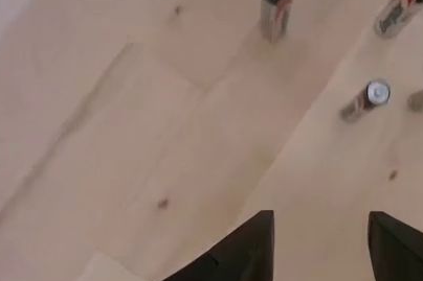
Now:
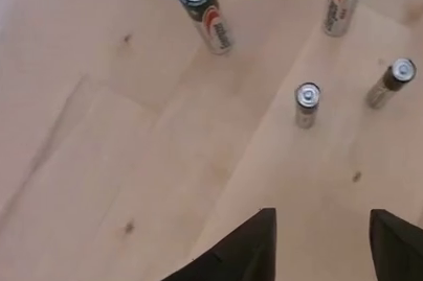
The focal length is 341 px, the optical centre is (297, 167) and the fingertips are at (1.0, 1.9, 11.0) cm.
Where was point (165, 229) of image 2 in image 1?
[201, 208]
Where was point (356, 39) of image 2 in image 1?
[404, 42]
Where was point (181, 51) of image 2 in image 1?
[232, 32]
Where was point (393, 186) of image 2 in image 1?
out of view
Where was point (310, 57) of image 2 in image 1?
[359, 55]
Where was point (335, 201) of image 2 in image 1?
[370, 196]
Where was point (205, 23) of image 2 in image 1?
[278, 7]
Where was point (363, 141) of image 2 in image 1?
[404, 142]
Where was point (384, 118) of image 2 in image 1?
out of view
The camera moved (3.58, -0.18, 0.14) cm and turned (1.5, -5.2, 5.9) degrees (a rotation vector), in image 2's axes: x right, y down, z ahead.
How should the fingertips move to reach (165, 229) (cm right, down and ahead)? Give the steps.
In image 1: (201, 208)
Lens distortion: small
With the camera's turn undone = (201, 208) rotated by (-1.5, 5.2, -5.9) degrees = (238, 224)
Disparity in x = 238 - 165 = 73 px
Pixels from centre = 238 - 297 = -59 px
Depth = (focal length · move right - pixels from centre · move ahead) / disparity = (341 · 3.58 - (-59) · 0.14) / 73 = (1220.78 - (-8.26)) / 73 = 1229.04 / 73 = 16.8 cm
Right of the camera = (x - centre x) · depth / focal length = (165 - 297) · 16.8 / 341 = -6.5 cm
Down from the camera = (y - centre y) · depth / focal length = (229 - 167) · 16.8 / 341 = 3.1 cm
From the fingertips = (right, down, depth) - fingertips = (-6.5, 3.1, 16.8) - (1.0, 1.9, 11.0) = (-7.5, 1.2, 5.8) cm
If I closed now, would that point be between the fingertips? no
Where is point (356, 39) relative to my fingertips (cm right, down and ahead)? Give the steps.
In image 1: (404, 42)
Lens distortion: small
With the camera's turn undone = (404, 42) rotated by (-1.5, 5.2, -5.9) degrees = (424, 36)
Disparity in x = 424 - 356 = 68 px
Pixels from centre = 424 - 297 = 127 px
Depth = (focal length · move right - pixels from centre · move ahead) / disparity = (341 · 3.58 - 127 · 0.14) / 68 = (1220.78 - 17.78) / 68 = 1203 / 68 = 17.7 cm
Right of the camera = (x - centre x) · depth / focal length = (356 - 297) · 17.7 / 341 = 3.1 cm
Down from the camera = (y - centre y) · depth / focal length = (39 - 167) · 17.7 / 341 = -6.6 cm
From the fingertips = (right, down, depth) - fingertips = (3.1, -6.6, 17.7) - (1.0, 1.9, 11.0) = (2.1, -8.5, 6.7) cm
If I closed now, would that point be between the fingertips? no
